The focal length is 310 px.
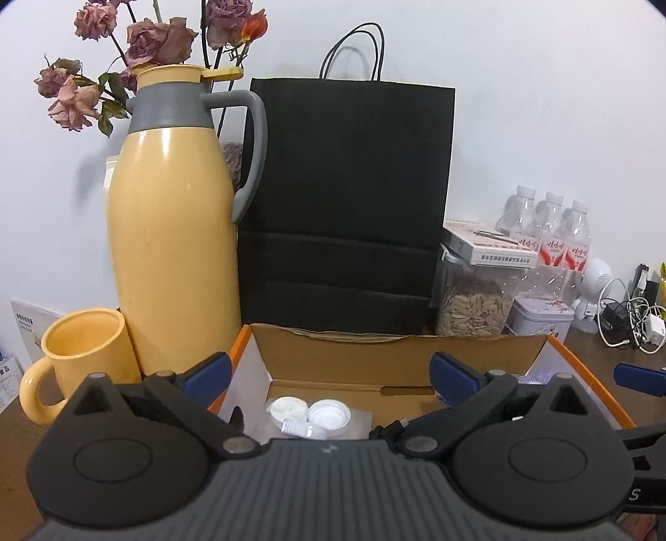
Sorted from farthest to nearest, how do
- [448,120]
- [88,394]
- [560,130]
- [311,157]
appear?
[560,130] → [311,157] → [448,120] → [88,394]

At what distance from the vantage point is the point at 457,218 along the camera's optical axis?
459 millimetres

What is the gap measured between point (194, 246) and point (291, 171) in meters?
0.16

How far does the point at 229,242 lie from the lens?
0.29 metres

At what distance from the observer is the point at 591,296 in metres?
0.41

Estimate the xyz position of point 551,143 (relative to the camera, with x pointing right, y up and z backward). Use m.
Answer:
(0.376, 0.228, -0.393)

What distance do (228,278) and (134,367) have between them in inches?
5.28

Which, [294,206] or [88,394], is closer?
[88,394]

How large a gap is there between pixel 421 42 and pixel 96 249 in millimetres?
735

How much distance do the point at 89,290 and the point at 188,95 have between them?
59.5 centimetres

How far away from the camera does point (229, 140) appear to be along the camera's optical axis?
0.43 meters

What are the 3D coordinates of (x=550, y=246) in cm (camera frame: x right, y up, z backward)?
(35.0, 5.1, -40.5)

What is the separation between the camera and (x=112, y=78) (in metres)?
0.28

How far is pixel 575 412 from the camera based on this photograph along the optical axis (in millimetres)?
65

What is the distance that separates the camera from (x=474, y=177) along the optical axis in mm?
433

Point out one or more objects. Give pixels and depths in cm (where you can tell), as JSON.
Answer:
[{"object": "yellow thermos", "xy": [175, 233], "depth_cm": 24.0}, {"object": "black paper bag", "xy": [346, 208], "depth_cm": 36.3}, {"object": "open cardboard box", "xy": [400, 358], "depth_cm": 28.6}, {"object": "yellow mug", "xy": [83, 354]}]

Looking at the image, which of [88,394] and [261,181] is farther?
[261,181]

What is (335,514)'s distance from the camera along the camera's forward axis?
40 millimetres
